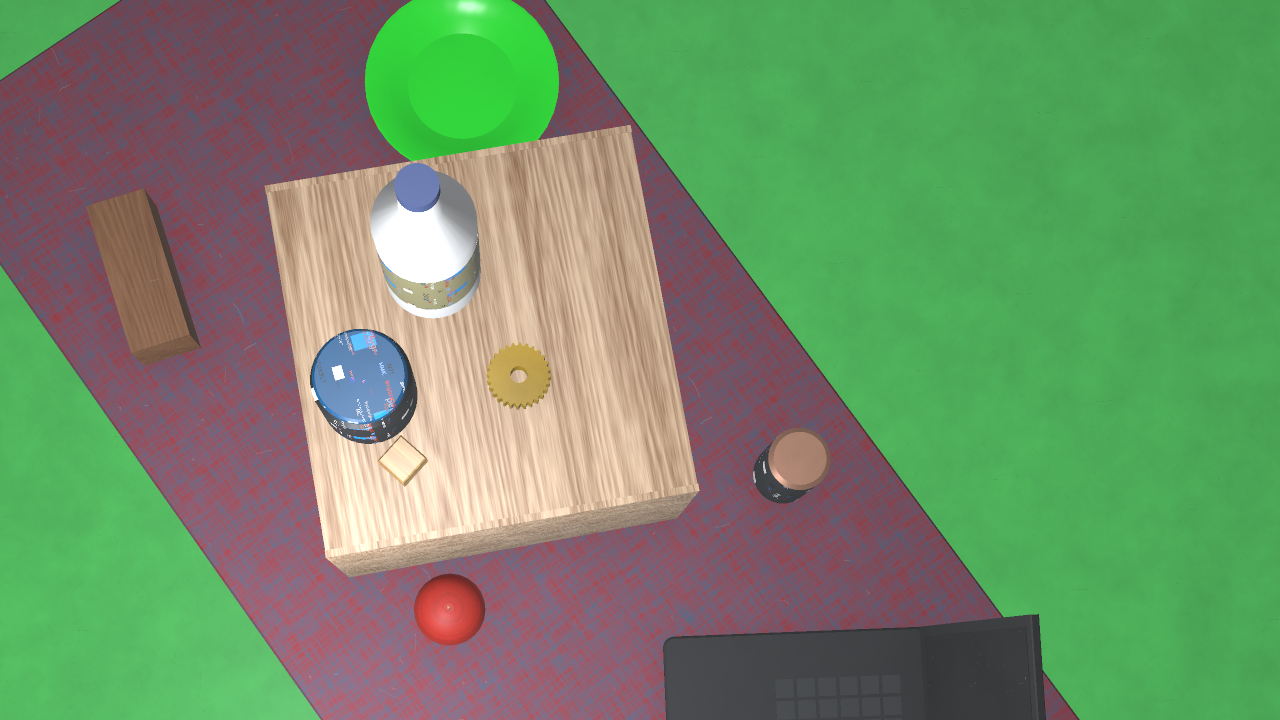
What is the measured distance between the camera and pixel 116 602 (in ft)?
8.970

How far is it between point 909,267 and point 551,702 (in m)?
1.002

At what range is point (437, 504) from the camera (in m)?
1.799

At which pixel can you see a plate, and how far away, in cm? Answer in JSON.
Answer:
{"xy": [460, 77], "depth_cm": 211.2}

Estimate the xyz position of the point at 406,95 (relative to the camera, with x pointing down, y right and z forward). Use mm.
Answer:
(-242, -213, 2106)

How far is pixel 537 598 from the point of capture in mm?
2047

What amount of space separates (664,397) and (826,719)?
385mm

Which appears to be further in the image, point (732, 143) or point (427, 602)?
point (732, 143)

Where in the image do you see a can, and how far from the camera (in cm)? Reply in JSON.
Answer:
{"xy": [791, 465], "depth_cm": 194.2}

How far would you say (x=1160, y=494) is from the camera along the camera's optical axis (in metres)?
2.821

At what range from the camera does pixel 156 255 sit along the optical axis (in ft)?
6.570

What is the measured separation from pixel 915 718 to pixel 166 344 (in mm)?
734

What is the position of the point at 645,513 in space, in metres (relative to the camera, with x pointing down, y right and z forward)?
(0.129, 0.005, 1.940)

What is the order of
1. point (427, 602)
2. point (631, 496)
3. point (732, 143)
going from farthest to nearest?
point (732, 143) → point (427, 602) → point (631, 496)

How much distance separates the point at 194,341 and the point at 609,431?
432mm

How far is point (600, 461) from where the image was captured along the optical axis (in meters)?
1.811

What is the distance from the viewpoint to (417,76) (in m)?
2.110

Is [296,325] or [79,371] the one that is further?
[79,371]

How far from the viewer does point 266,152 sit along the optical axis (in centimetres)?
209.6
